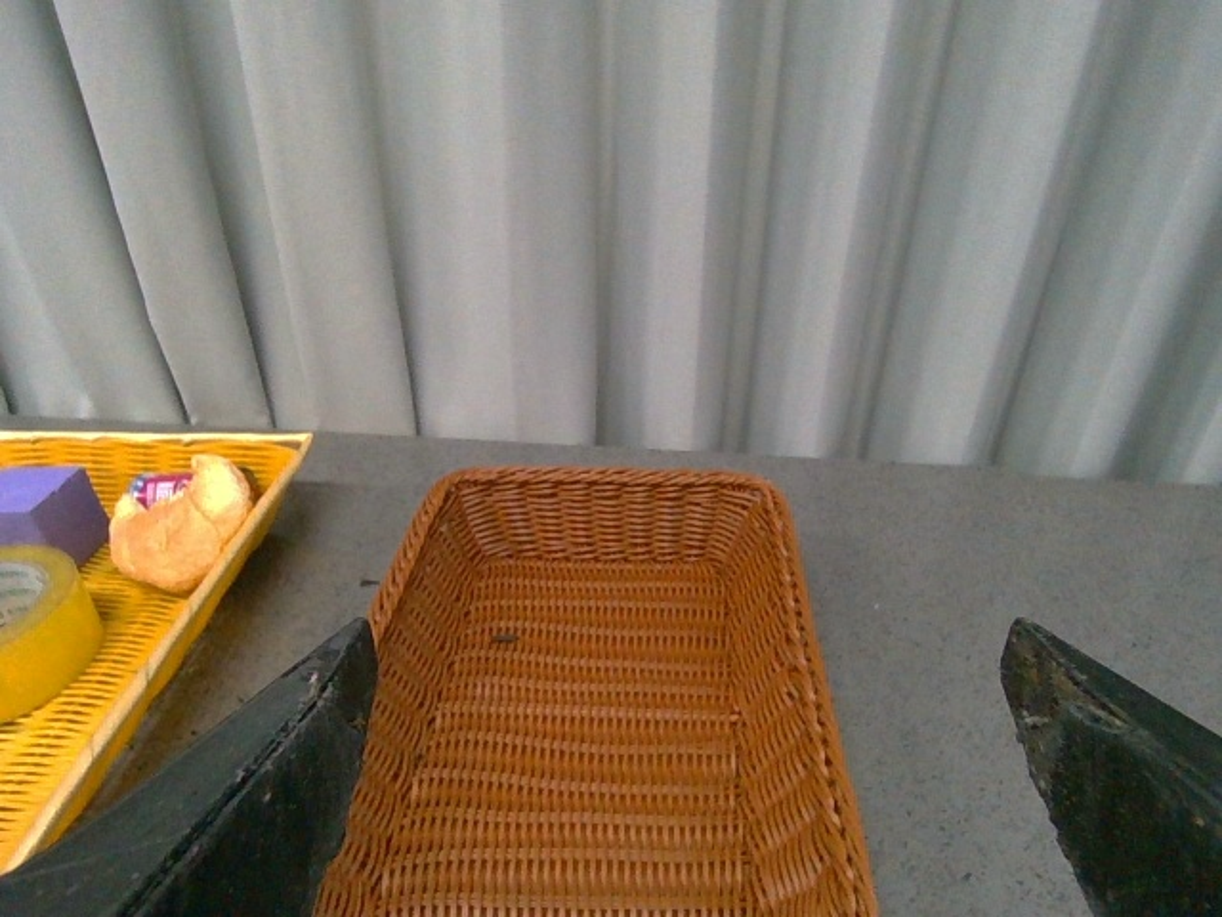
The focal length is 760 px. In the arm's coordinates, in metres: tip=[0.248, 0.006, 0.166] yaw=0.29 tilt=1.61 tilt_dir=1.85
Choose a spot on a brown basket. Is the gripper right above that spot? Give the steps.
Brown basket: at (604, 736)
Where the gripper would land: below the picture
Error right in the picture ~ -0.016 m
Error up in the picture ~ 0.215 m
Picture right, in the arm's axes = (cos(yaw), sin(yaw)) = (cos(0.29), sin(0.29)) = (0.958, 0.286)
Picture up, in the arm's axes = (-sin(yaw), cos(yaw)) = (-0.286, 0.958)
Move = error right * picture right + error up * picture up = -0.016 * (0.958, 0.286) + 0.215 * (-0.286, 0.958) = (-0.077, 0.201) m
Goal = tip + move = (0.248, 0.006) + (-0.077, 0.201) = (0.171, 0.207) m
Length of the move = sqrt((-0.077)**2 + 0.201**2) = 0.215 m
Lined up (within 0.02 m)? 0.215 >= 0.02, so no
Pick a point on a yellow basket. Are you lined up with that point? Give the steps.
Yellow basket: at (48, 763)
Where the gripper would land: below the picture
Error right in the picture ~ -0.310 m
Error up in the picture ~ 0.202 m
Picture right, in the arm's axes = (cos(yaw), sin(yaw)) = (cos(0.29), sin(0.29)) = (0.958, 0.286)
Picture up, in the arm's axes = (-sin(yaw), cos(yaw)) = (-0.286, 0.958)
Move = error right * picture right + error up * picture up = -0.310 * (0.958, 0.286) + 0.202 * (-0.286, 0.958) = (-0.355, 0.105) m
Goal = tip + move = (0.248, 0.006) + (-0.355, 0.105) = (-0.107, 0.111) m
Length of the move = sqrt((-0.355)**2 + 0.105**2) = 0.370 m
Lined up (within 0.02 m)? 0.370 >= 0.02, so no
